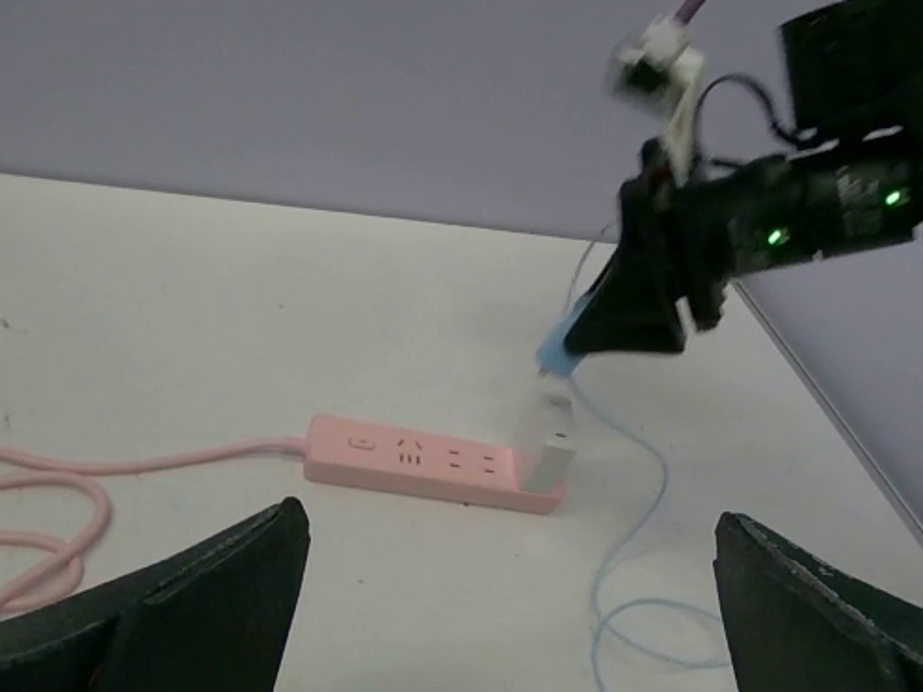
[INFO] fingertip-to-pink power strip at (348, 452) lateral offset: 13.5 cm to the left.
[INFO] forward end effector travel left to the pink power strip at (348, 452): 24.5 cm.
